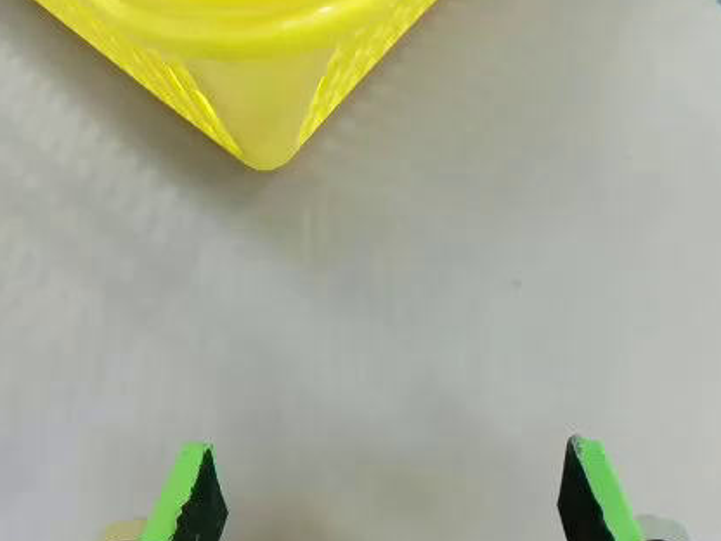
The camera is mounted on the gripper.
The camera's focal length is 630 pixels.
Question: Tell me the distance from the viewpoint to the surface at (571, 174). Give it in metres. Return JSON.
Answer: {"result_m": 0.28}

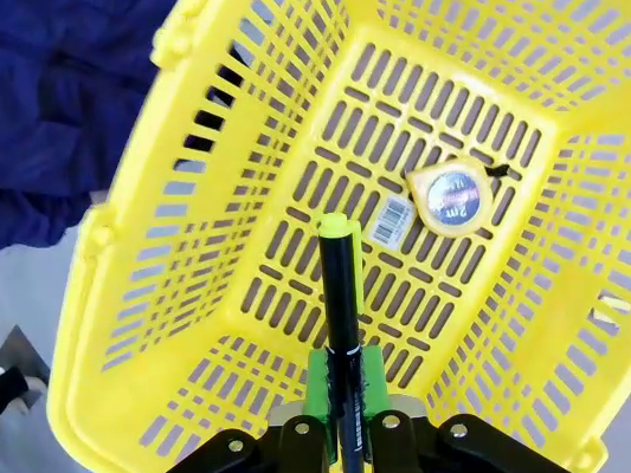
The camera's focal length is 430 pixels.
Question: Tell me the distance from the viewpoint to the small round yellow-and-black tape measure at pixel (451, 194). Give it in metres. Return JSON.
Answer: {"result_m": 0.30}

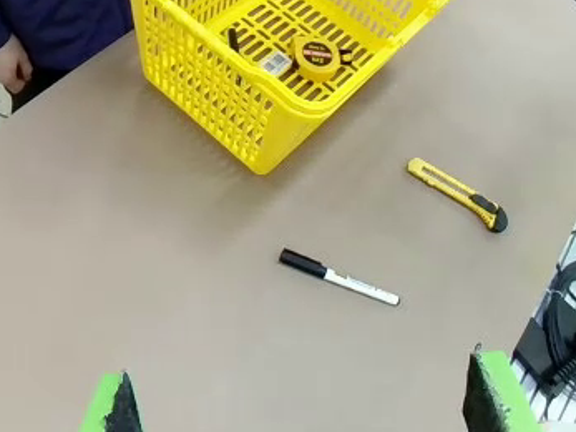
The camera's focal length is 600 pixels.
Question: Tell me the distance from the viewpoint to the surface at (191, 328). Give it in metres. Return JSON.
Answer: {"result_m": 0.57}

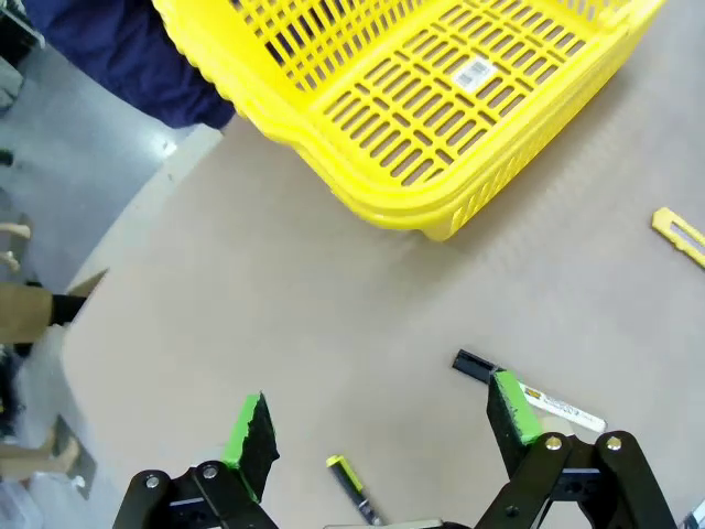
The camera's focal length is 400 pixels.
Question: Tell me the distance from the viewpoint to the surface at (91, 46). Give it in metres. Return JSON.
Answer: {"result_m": 0.40}

